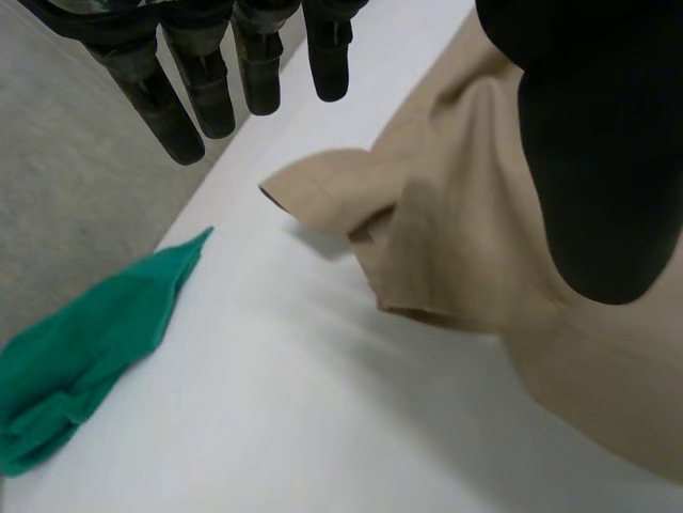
I'm trying to figure out how much farther back the surface at (62,233) is than the surface at (419,36). Any idea in centimeters?
Answer: 10.3 cm
What's the 3D distance the surface at (62,233) to the surface at (226,325) in centimeters?
Answer: 36.1 cm
From where the camera stands, is the surface at (226,325) or the surface at (125,121) closer?
Answer: the surface at (226,325)
Need depth of the surface at (401,36) from the camera. Give it in centimeters.
Answer: 53.7 cm
Depth of the surface at (140,471) from the viewer in centimeters?
Answer: 37.7 cm
Looking at this photo, what's the depth of the surface at (6,196) in centimeters?
Answer: 56.1 cm
Could you tell me how far apart the surface at (140,471) and the surface at (125,121) really are in centimeters?
Answer: 49.4 cm
